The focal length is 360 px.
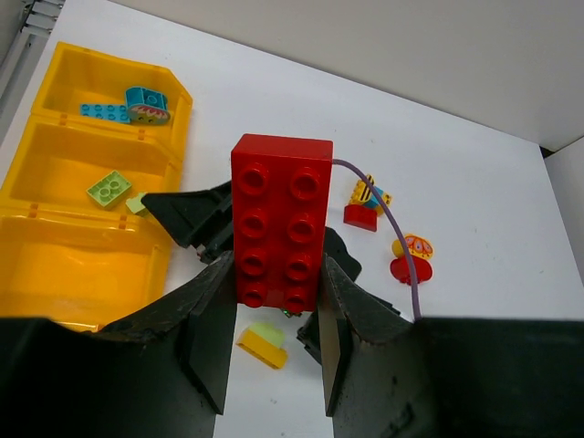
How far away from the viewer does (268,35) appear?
677 mm

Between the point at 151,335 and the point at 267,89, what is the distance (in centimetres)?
66.2

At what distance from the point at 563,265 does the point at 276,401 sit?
714mm

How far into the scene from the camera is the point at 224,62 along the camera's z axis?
658 mm

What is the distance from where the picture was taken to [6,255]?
1.266ft

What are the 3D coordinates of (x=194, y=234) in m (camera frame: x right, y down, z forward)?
(-0.100, 0.013, 0.369)

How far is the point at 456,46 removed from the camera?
2.234 ft

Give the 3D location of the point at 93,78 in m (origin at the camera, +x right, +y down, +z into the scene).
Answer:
(-0.285, -0.206, 0.510)

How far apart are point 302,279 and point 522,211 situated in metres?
0.85

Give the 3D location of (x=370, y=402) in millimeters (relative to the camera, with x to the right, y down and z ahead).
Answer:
(13, 30, 60)

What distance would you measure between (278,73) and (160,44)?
0.719 ft

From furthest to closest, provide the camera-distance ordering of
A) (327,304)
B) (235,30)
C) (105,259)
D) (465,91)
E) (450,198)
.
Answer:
(465,91), (450,198), (235,30), (105,259), (327,304)

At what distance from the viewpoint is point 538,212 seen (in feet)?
2.71

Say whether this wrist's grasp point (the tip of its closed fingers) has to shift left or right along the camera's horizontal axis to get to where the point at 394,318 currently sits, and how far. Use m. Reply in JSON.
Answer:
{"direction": "right", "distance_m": 0.029}

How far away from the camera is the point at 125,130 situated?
448 millimetres

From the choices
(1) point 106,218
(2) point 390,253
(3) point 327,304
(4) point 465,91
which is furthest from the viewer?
(4) point 465,91

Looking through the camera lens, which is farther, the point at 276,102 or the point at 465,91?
the point at 465,91

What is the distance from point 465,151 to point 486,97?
128 mm

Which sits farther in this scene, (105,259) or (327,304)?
(105,259)

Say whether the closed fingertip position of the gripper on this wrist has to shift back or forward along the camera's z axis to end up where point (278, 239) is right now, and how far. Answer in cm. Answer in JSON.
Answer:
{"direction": "back", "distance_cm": 2.5}

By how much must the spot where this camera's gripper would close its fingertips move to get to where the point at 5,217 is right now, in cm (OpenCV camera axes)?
(-29.0, -2.1, 21.7)

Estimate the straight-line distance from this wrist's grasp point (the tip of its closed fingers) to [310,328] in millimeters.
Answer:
233

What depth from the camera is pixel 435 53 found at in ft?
2.29

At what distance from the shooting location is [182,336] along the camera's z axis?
0.07m

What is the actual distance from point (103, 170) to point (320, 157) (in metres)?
0.48

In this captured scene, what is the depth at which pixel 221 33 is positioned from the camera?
676 millimetres

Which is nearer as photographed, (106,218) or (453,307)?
(106,218)
